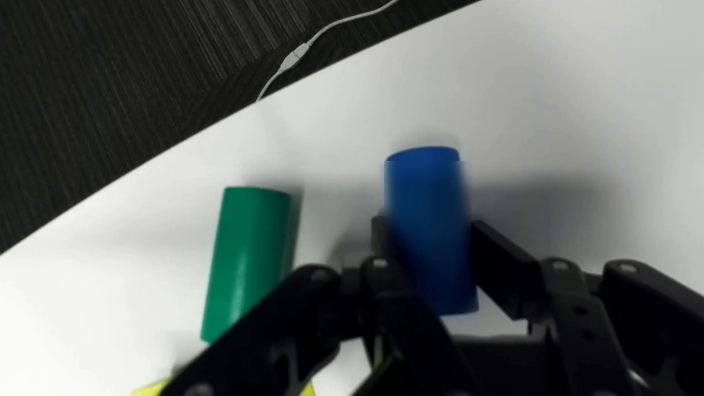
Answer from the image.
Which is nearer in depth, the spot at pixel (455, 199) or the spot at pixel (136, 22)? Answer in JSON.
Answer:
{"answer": "spot at pixel (455, 199)"}
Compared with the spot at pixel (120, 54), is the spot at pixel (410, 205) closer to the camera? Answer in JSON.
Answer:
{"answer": true}
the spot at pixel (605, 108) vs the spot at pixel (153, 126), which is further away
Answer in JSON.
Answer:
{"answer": "spot at pixel (153, 126)"}
